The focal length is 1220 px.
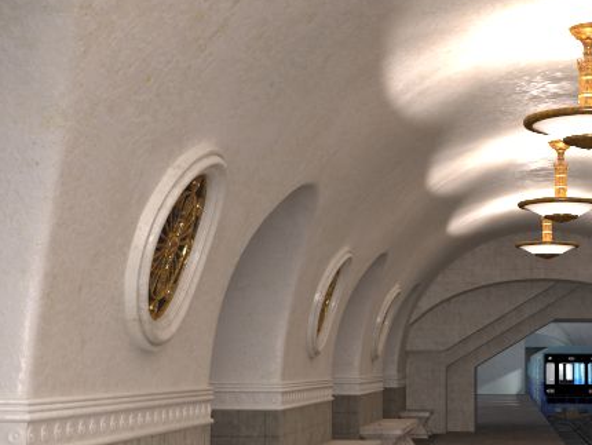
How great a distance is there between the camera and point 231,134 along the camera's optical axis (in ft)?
24.1

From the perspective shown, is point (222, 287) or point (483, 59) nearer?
point (222, 287)

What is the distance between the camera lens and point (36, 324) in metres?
5.48

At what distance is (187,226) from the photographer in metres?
7.63

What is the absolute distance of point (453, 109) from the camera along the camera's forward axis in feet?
36.9

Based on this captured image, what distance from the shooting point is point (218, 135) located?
23.4ft

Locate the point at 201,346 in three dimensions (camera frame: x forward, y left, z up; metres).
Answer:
(8.35, 0.63, -0.84)

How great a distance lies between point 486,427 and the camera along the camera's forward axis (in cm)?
2718

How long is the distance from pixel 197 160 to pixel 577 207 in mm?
7842

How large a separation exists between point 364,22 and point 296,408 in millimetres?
5450

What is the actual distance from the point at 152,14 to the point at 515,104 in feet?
23.1

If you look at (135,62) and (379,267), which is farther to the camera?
(379,267)

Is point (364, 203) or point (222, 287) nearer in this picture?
point (222, 287)

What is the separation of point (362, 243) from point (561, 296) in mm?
12086

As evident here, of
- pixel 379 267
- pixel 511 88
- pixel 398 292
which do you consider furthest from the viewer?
pixel 398 292

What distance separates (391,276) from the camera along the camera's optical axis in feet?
58.0

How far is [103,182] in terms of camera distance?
19.2 feet

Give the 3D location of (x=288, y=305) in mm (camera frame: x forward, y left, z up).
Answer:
(11294, 65, -763)

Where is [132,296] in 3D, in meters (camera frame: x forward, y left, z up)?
(6.59, 0.86, -0.40)

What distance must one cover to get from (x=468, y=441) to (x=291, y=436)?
11.1 metres

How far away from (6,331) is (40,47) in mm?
1305

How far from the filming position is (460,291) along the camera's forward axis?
23.6 m

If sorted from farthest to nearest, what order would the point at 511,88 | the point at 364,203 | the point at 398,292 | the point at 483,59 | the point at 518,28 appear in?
the point at 398,292 → the point at 364,203 → the point at 511,88 → the point at 483,59 → the point at 518,28
